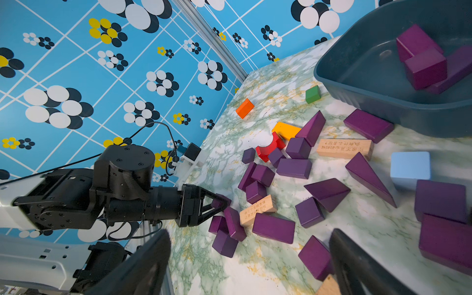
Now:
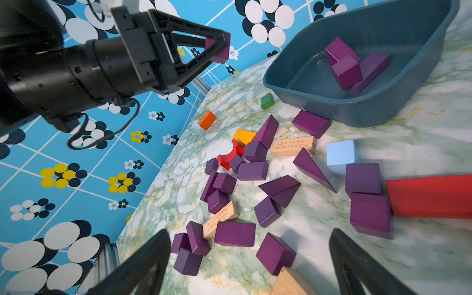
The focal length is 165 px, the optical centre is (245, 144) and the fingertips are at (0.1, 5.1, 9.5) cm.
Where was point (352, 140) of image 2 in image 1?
[427, 153]
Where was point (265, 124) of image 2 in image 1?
[311, 120]
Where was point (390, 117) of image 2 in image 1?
out of view
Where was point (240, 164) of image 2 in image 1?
[281, 158]
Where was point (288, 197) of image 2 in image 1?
[335, 202]
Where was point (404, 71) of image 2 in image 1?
out of view
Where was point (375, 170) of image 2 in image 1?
[459, 193]
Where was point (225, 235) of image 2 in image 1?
[263, 227]
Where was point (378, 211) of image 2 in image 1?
[458, 242]
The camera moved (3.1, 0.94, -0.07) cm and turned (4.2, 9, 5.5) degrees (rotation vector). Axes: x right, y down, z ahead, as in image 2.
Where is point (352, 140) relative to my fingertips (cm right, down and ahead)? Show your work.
In image 1: (427, 153)
Lens distortion: small
Without the rotation = (427, 153) rotated by (-4.2, -9, -5.5) degrees = (379, 149)
Disparity in x = 379 - 352 = 27 px
Pixels from centre = 379 - 245 = 134 px
Depth = (focal length * move right - pixels from centre * move ahead) / disparity = (165 * 3.1 - 134 * (-0.07)) / 27 = (511.5 - (-9.38)) / 27 = 520.88 / 27 = 19.3 cm
Right of the camera ≈ 12.5 cm
Down from the camera ≈ -0.3 cm
Offset = (right, down, depth) - fingertips = (12.5, -0.3, 19.3) - (0.1, 5.1, 9.5) = (12.4, -5.4, 9.8) cm
Would closing now pinch that exact spot? no
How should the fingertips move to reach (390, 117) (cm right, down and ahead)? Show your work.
In image 1: out of view, so can't triangulate
Estimated depth ≈ 19.8 cm
Right of the camera ≈ 17.4 cm
Down from the camera ≈ -3.0 cm
Offset = (right, down, depth) - fingertips = (17.4, -3.0, 19.8) - (0.1, 5.1, 9.5) = (17.3, -8.1, 10.3) cm
Would closing now pinch that exact spot? no
